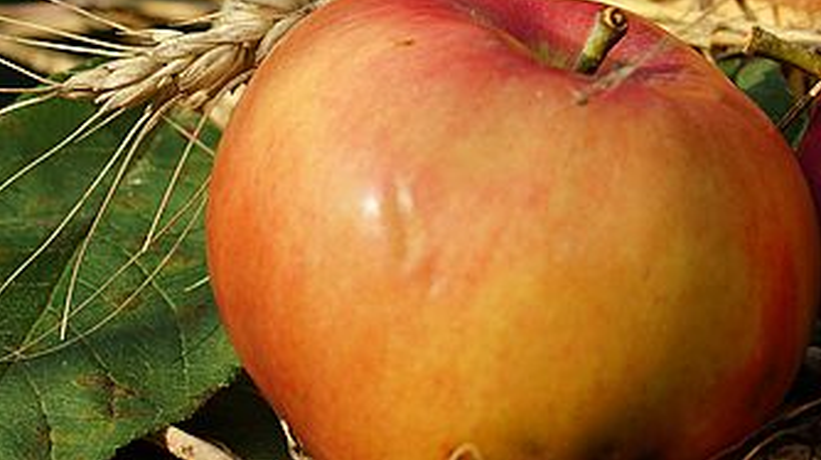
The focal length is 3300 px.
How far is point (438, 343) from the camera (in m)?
0.410
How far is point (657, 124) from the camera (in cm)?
41.8
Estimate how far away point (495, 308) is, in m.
0.408
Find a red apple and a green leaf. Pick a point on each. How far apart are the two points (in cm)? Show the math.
Red apple: at (505, 244), depth: about 40.8 cm
Green leaf: at (18, 313), depth: about 47.2 cm
Offset across the image: about 7.6 cm
Depth offset = 47.2 - 40.8 = 6.4 cm
Total distance = sqrt(offset across the image^2 + depth offset^2) = sqrt(7.6^2 + 6.4^2) = 9.9 cm
